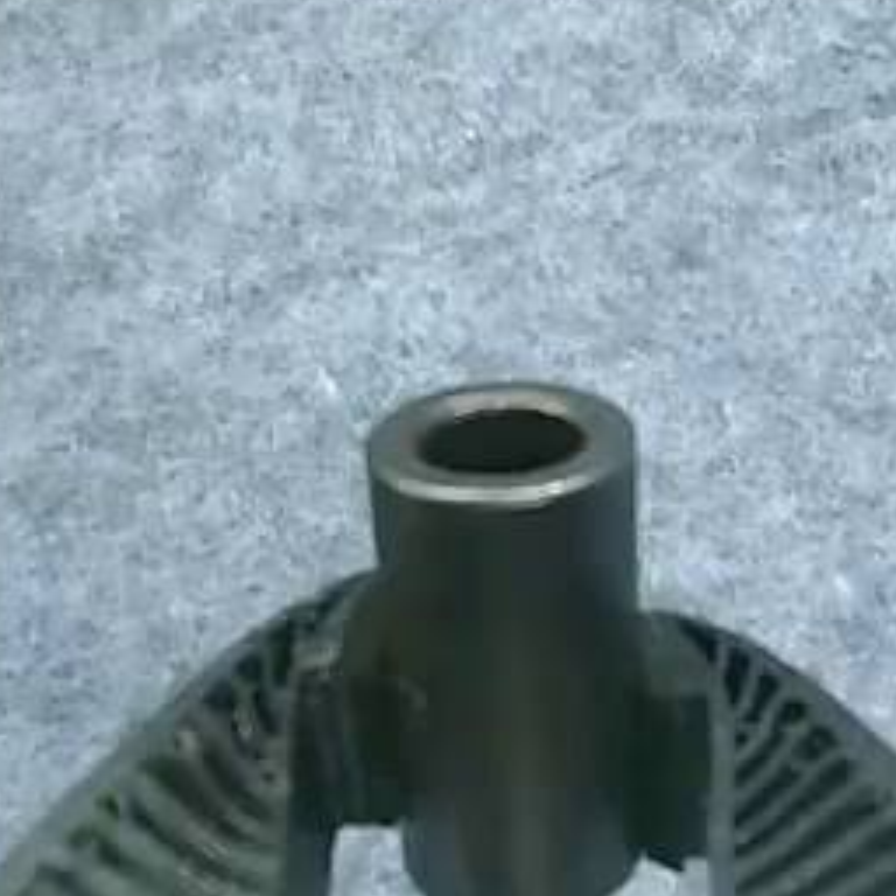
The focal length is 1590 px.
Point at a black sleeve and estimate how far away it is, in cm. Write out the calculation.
Position in the image: (502, 621)
Edges: (344, 654), (642, 654)
Span in the image = 642 - 344 = 298 px
Actual span: about 2.0 cm
Distance = focal length * actual span / span in the image = 1590 * 2.0 / 298 = 10.7 cm
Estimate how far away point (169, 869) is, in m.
0.090
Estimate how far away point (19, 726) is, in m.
0.176
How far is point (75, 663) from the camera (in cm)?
17.8
